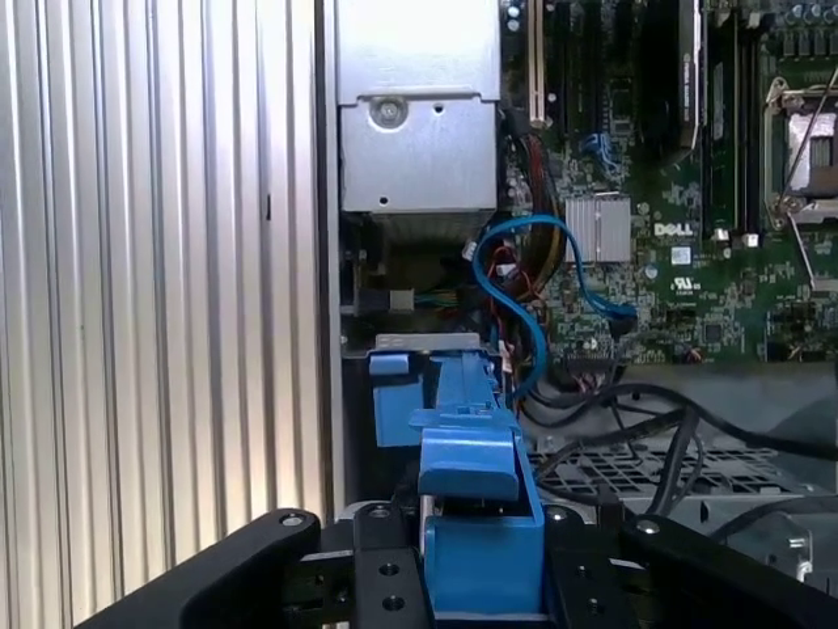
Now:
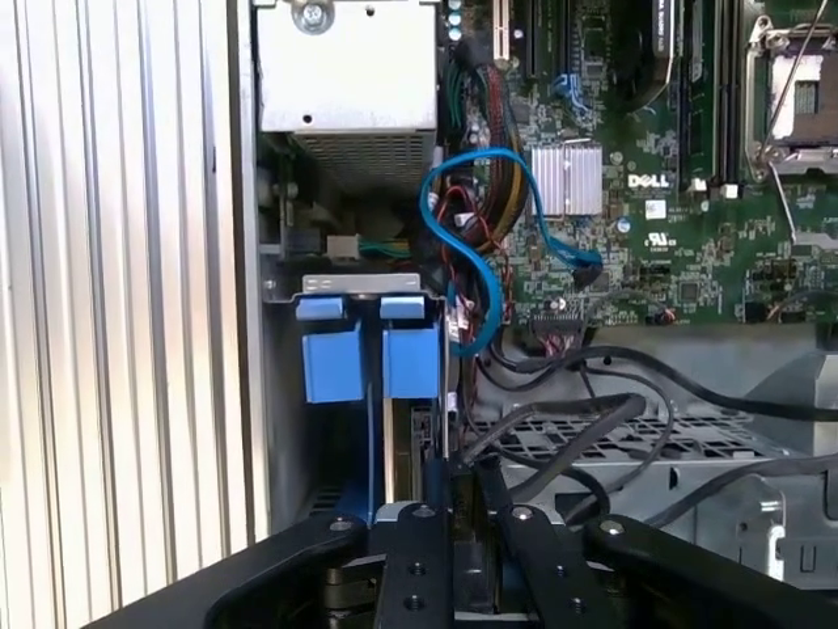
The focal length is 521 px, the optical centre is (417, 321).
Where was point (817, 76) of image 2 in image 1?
[831, 132]
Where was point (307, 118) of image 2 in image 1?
[383, 200]
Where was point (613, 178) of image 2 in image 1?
[640, 227]
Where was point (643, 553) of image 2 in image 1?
on the gripper
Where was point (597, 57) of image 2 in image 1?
[625, 115]
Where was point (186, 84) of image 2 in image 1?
[244, 141]
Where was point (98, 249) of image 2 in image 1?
[162, 292]
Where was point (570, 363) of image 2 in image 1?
[603, 400]
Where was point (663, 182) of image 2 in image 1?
[687, 231]
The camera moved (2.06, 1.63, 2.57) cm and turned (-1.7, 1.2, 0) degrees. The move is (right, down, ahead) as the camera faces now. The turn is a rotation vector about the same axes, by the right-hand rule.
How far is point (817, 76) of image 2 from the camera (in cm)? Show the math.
In image 1: (831, 132)
Lens distortion: small
Without the rotation = (831, 132) rotated by (1.7, -1.2, 0) degrees = (818, 118)
Shift in y = 118 - 76 = 42 px
Pixels from centre = 118 - 321 = -203 px
Depth = (focal length × move down - pixels from centre × move ahead) / shift = (521 × 1.63 - (-203) × 2.57) / 42 = (849.23 - (-521.71)) / 42 = 1370.94 / 42 = 32.6 cm
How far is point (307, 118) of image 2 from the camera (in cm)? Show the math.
In image 1: (383, 200)
Lens distortion: small
Without the rotation = (383, 200) rotated by (1.7, -1.2, 0) degrees = (372, 183)
Shift in x = 372 - 307 = 65 px
Pixels from centre = 372 - 417 = -45 px
Depth = (focal length × move right - pixels from centre × move ahead) / shift = (521 × 2.06 - (-45) × 2.57) / 65 = (1073.26 - (-115.65)) / 65 = 1188.91 / 65 = 18.3 cm
